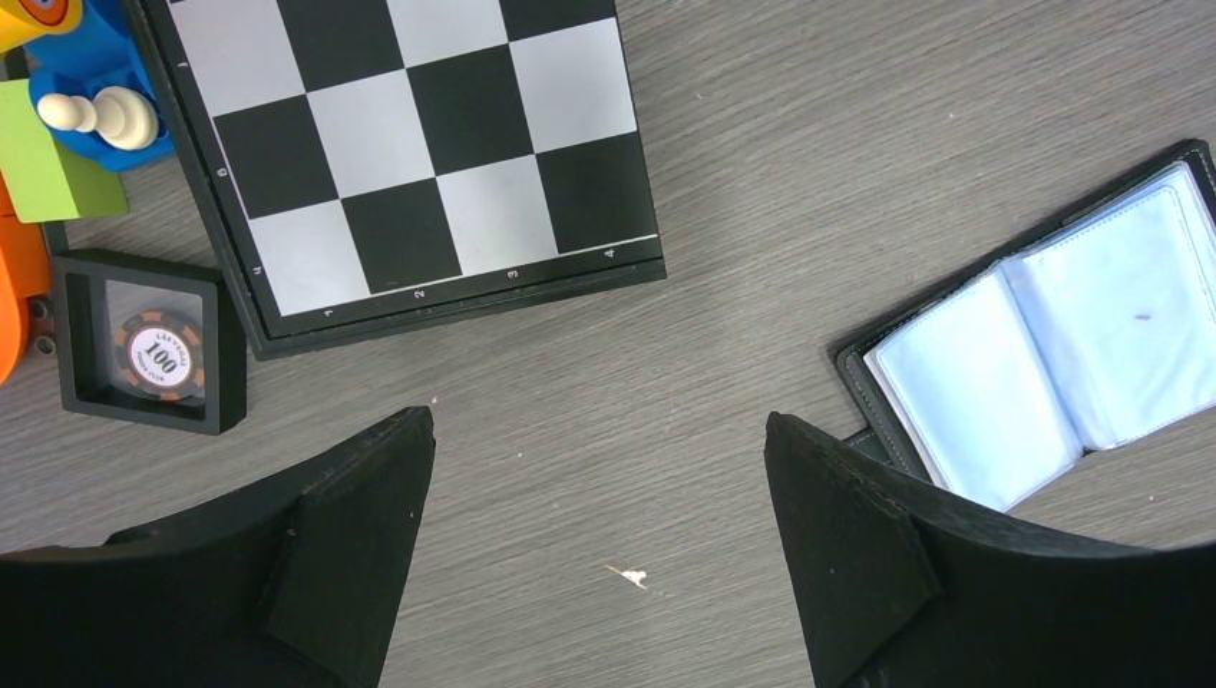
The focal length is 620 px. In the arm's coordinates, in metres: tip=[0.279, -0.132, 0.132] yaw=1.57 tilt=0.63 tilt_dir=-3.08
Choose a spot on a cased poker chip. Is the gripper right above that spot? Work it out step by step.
Cased poker chip: at (158, 340)
Where the gripper would land: (612, 321)
Offset right in the image ~ -0.196 m
Offset up in the image ~ -0.008 m
Image right, in the arm's axes = (cos(yaw), sin(yaw)) = (cos(1.57), sin(1.57)) = (0.001, 1.000)
Image up, in the arm's axes = (-sin(yaw), cos(yaw)) = (-1.000, 0.001)
Move = offset right * image right + offset up * image up = -0.196 * (0.001, 1.000) + (-0.008) * (-1.000, 0.001) = (0.008, -0.196) m
Goal = tip + move = (0.279, -0.132) + (0.008, -0.196) = (0.287, -0.328) m
Length of the move = sqrt(0.008**2 + (-0.196)**2) = 0.196 m
Lined up (within 0.02 m)? 0.196 >= 0.02, so no
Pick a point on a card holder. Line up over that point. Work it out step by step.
Card holder: at (846, 351)
Where the gripper would land: (612, 321)
Offset right in the image ~ 0.098 m
Offset up in the image ~ -0.010 m
Image right, in the arm's axes = (cos(yaw), sin(yaw)) = (cos(1.57), sin(1.57)) = (0.001, 1.000)
Image up, in the arm's axes = (-sin(yaw), cos(yaw)) = (-1.000, 0.001)
Move = offset right * image right + offset up * image up = 0.098 * (0.001, 1.000) + (-0.010) * (-1.000, 0.001) = (0.010, 0.098) m
Goal = tip + move = (0.279, -0.132) + (0.010, 0.098) = (0.289, -0.034) m
Length of the move = sqrt(0.010**2 + 0.098**2) = 0.099 m
Lined up to begin with (within 0.02 m)? 0.099 >= 0.02, so no
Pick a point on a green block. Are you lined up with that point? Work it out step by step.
Green block: at (60, 187)
Where the gripper would land: (612, 321)
Offset right in the image ~ -0.209 m
Offset up in the image ~ 0.056 m
Image right, in the arm's axes = (cos(yaw), sin(yaw)) = (cos(1.57), sin(1.57)) = (0.001, 1.000)
Image up, in the arm's axes = (-sin(yaw), cos(yaw)) = (-1.000, 0.001)
Move = offset right * image right + offset up * image up = -0.209 * (0.001, 1.000) + 0.056 * (-1.000, 0.001) = (-0.056, -0.209) m
Goal = tip + move = (0.279, -0.132) + (-0.056, -0.209) = (0.223, -0.341) m
Length of the move = sqrt((-0.056)**2 + (-0.209)**2) = 0.216 m
Lined up (within 0.02 m)? 0.216 >= 0.02, so no
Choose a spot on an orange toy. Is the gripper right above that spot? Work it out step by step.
Orange toy: at (23, 250)
Where the gripper would land: (612, 321)
Offset right in the image ~ -0.236 m
Offset up in the image ~ 0.031 m
Image right, in the arm's axes = (cos(yaw), sin(yaw)) = (cos(1.57), sin(1.57)) = (0.001, 1.000)
Image up, in the arm's axes = (-sin(yaw), cos(yaw)) = (-1.000, 0.001)
Move = offset right * image right + offset up * image up = -0.236 * (0.001, 1.000) + 0.031 * (-1.000, 0.001) = (-0.031, -0.236) m
Goal = tip + move = (0.279, -0.132) + (-0.031, -0.236) = (0.248, -0.368) m
Length of the move = sqrt((-0.031)**2 + (-0.236)**2) = 0.238 m
Lined up (within 0.02 m)? 0.238 >= 0.02, so no
